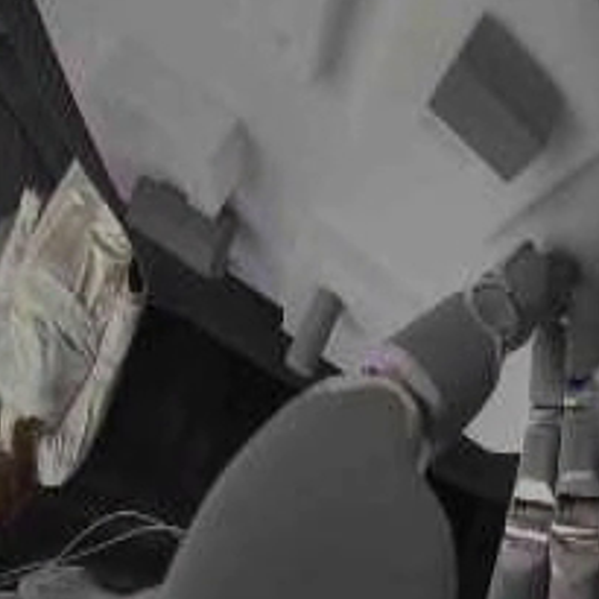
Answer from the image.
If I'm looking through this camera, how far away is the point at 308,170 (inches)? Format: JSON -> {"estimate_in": 6.3}
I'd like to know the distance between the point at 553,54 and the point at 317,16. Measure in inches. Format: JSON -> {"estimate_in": 2.2}
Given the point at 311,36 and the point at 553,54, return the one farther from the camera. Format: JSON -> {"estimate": "point at 311,36"}
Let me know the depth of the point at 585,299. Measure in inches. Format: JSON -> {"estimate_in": 3.7}
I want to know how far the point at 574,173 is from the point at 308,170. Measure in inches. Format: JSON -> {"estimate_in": 3.9}
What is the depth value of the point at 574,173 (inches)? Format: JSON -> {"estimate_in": 3.3}
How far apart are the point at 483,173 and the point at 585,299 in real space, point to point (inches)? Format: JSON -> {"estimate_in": 1.6}
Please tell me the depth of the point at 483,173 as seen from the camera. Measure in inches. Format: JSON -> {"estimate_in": 3.9}
